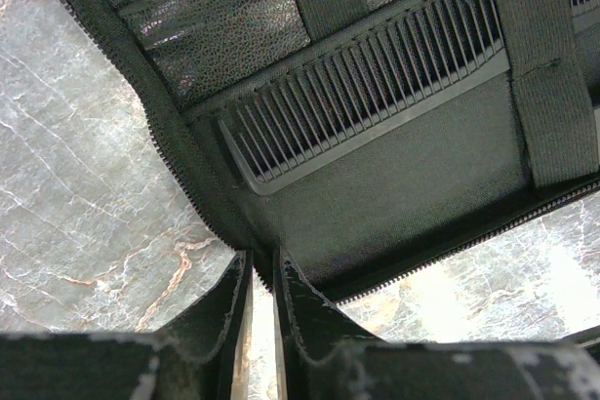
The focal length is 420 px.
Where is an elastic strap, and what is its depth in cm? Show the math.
Location: (552, 101)
Opposite edges: (512, 79), (577, 65)
Span in the image = sqrt((577 - 512)^2 + (79 - 65)^2) = 66 px
True span ≈ 1.9 cm
Depth = focal length * true span / span in the image = 420 * 1.9 / 66 = 12.1 cm
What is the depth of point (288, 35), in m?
0.119
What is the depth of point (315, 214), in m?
0.143
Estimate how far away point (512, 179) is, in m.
0.143
